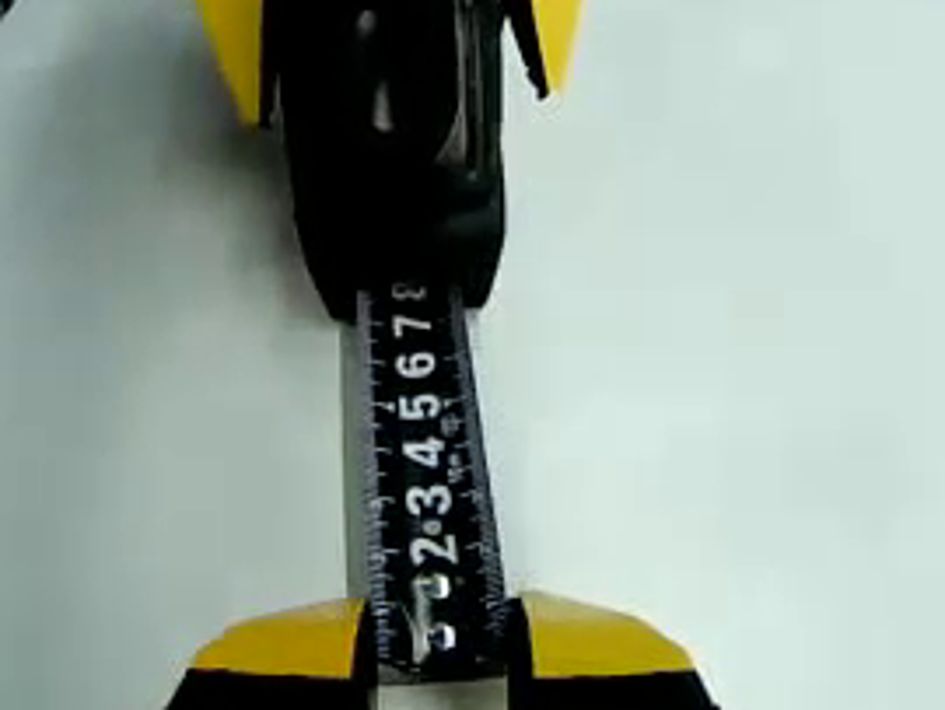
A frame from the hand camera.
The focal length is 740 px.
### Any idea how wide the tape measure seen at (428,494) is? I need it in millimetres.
Somewhere near 23 millimetres.

